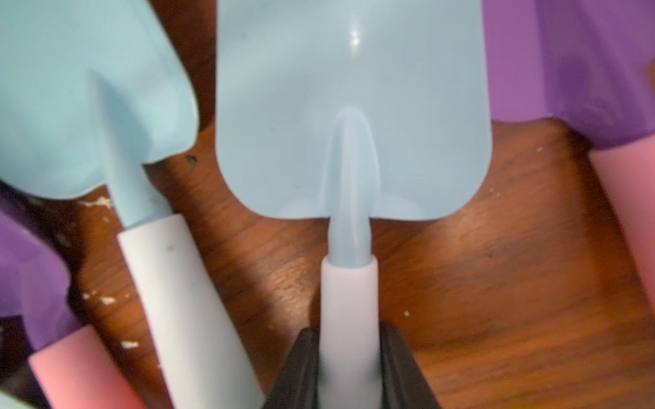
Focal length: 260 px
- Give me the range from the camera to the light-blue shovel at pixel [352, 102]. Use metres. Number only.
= 0.075
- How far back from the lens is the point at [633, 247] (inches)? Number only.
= 2.9
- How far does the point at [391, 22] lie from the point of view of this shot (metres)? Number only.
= 0.070
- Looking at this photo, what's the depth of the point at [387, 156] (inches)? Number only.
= 3.0
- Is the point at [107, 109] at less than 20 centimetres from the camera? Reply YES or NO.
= YES
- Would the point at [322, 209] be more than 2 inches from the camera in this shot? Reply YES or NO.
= YES
